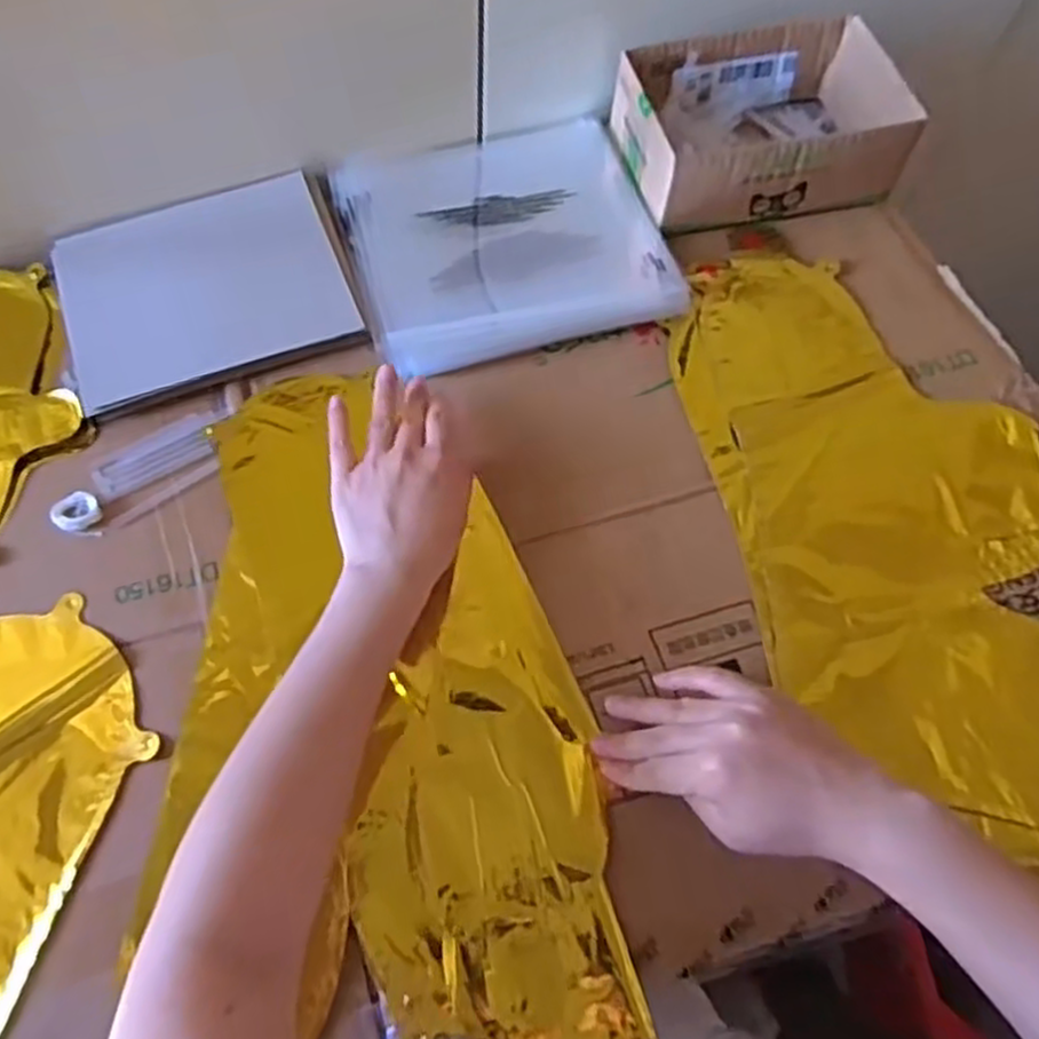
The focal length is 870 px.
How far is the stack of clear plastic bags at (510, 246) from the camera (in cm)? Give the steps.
Edge pixels: (358, 279), (645, 210)
Actual size: about 21.8 cm
Size in the image = sqrt((645 - 358)^2 + (279 - 210)^2) = 295 px
Distance from the camera = focal length * actual size / size in the image = 870 * 21.8 / 295 = 64.3 cm
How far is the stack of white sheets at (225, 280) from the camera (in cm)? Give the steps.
Edge pixels: (66, 337), (338, 254)
Actual size: about 20.5 cm
Size in the image = sqrt((338 - 66)^2 + (337 - 254)^2) = 284 px
Distance from the camera = focal length * actual size / size in the image = 870 * 20.5 / 284 = 62.8 cm
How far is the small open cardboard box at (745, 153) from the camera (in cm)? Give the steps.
Edge pixels: (617, 147), (918, 98)
Actual size: about 22.5 cm
Size in the image = sqrt((918 - 617)^2 + (147 - 98)^2) = 305 px
Distance from the camera = focal length * actual size / size in the image = 870 * 22.5 / 305 = 64.2 cm
